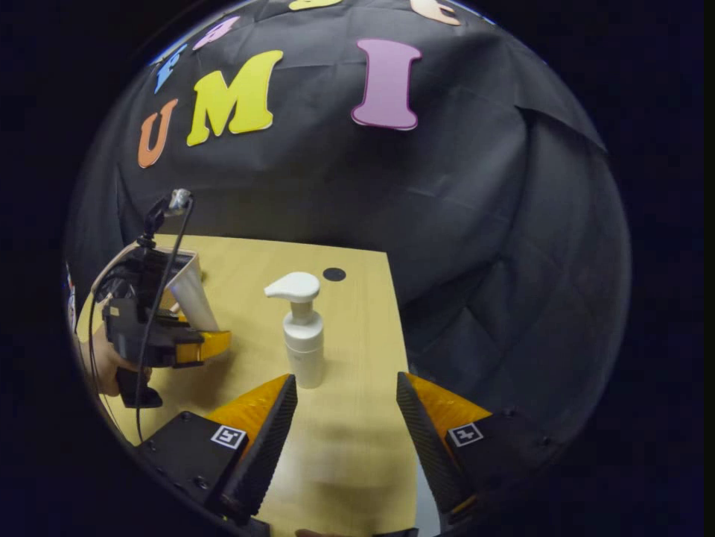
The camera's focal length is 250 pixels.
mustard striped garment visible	no
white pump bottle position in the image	(303,328)
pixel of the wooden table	(354,455)
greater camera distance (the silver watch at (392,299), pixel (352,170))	not in frame
